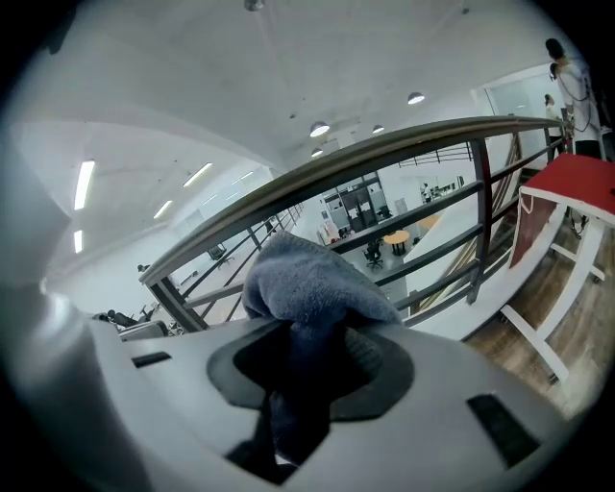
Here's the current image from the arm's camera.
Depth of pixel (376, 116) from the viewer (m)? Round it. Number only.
4.72
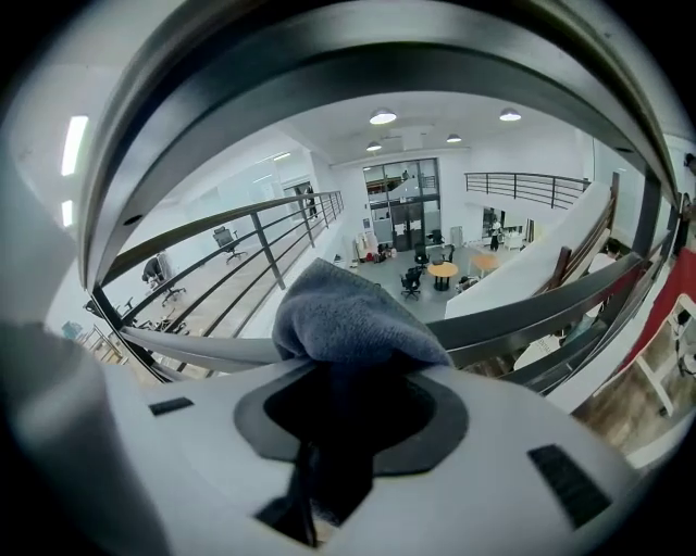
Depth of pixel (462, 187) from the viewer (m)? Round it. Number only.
6.58
